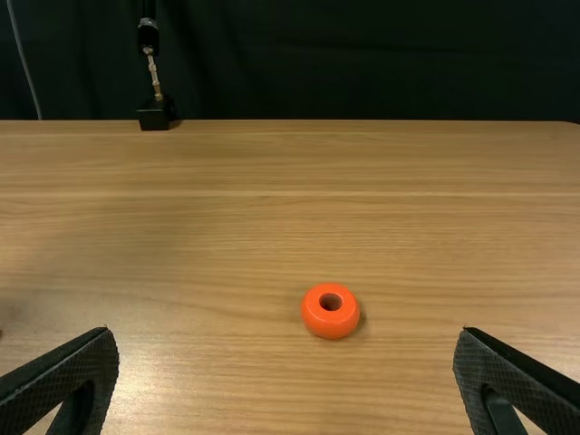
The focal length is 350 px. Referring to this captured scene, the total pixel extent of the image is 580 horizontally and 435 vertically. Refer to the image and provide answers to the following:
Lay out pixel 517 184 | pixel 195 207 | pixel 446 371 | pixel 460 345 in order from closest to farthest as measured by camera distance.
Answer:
1. pixel 460 345
2. pixel 446 371
3. pixel 195 207
4. pixel 517 184

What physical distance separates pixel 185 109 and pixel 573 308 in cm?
69.3

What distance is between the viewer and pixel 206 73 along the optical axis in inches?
26.84

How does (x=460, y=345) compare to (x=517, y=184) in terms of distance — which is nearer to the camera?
(x=460, y=345)

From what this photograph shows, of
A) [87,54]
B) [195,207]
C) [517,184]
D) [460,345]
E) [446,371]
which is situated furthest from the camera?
[87,54]

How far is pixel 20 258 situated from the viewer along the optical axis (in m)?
0.33

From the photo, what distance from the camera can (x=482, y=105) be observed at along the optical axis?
0.66 m

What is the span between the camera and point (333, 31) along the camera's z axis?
615 millimetres

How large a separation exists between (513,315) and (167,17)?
69.1 centimetres

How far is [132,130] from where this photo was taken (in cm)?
57.2

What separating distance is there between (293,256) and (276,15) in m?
0.48

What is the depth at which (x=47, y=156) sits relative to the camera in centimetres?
50.3

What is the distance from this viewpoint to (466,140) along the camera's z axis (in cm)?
52.5

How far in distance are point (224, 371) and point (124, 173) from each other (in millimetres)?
321

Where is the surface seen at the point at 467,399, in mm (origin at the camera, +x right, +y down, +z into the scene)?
(46, 46, 88)

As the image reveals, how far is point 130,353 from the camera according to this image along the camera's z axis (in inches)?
9.85

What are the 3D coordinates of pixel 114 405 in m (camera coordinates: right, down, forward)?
(-0.108, 0.119, 0.221)

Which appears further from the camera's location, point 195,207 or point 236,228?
point 195,207

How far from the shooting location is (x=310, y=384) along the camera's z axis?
0.757 ft

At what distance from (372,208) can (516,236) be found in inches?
5.67

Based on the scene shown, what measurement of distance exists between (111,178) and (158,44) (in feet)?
0.82

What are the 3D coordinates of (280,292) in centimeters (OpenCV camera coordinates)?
(-0.3, 6.1, 29.5)

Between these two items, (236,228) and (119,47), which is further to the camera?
(119,47)
